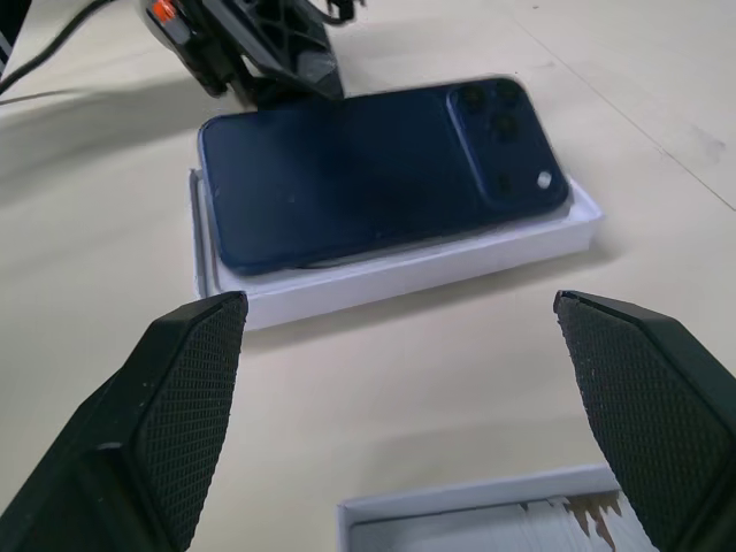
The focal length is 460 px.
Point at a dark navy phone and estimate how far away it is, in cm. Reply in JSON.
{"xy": [290, 212], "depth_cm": 19.3}
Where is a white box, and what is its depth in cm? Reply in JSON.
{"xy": [284, 296], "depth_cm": 18.4}
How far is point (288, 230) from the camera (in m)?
0.191
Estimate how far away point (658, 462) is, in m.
0.068
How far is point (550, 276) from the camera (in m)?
0.208
